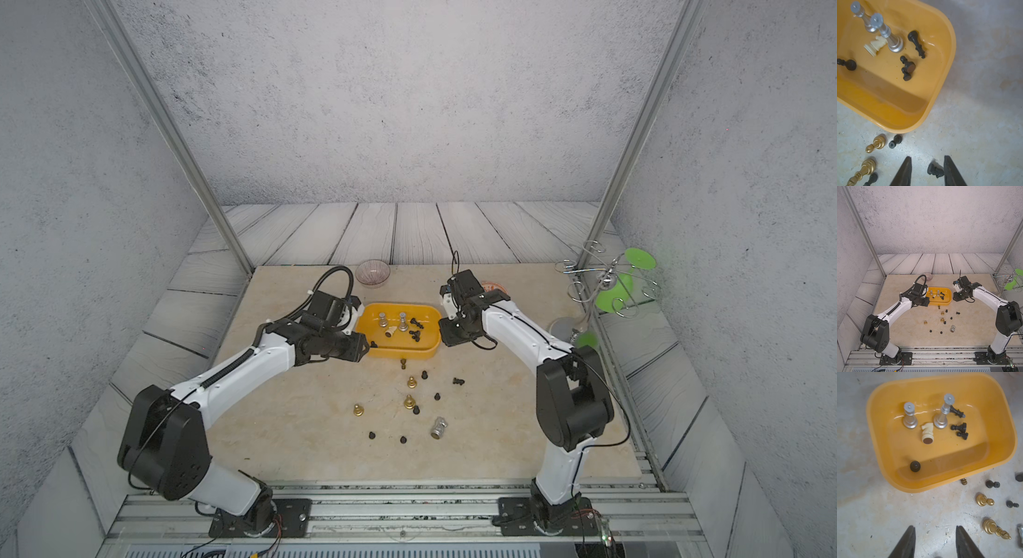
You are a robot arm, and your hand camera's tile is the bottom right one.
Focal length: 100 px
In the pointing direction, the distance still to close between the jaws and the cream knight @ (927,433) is 15.4 cm.
